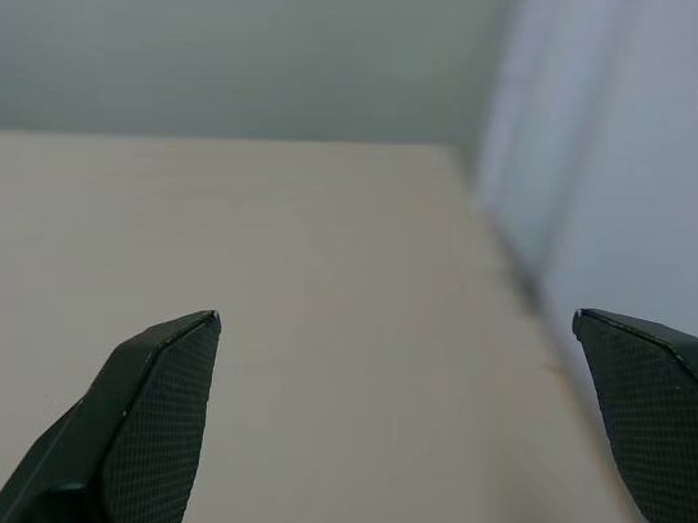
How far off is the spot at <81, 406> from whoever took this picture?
6.4 cm
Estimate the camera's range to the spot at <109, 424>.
6.1 cm
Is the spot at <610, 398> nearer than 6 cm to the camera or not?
no
